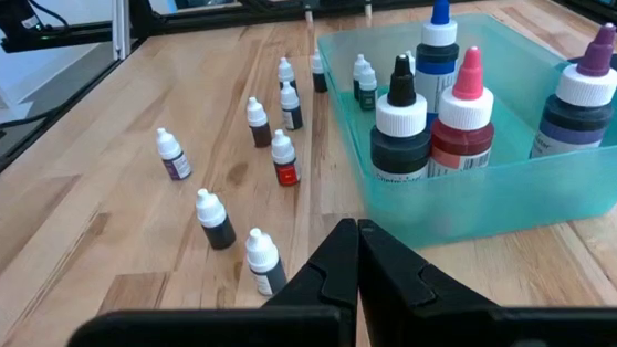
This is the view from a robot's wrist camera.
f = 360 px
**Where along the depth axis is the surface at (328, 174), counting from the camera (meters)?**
Roughly 0.304 m from the viewpoint.

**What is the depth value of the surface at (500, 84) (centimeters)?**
The camera is 35.2 cm from the surface at (500, 84).

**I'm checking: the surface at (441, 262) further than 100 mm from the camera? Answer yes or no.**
yes

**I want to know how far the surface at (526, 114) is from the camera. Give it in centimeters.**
Roughly 31.9 cm.

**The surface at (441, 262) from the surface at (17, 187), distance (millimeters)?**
Around 382 mm, point to point.

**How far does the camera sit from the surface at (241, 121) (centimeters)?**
Estimated at 39.3 cm.

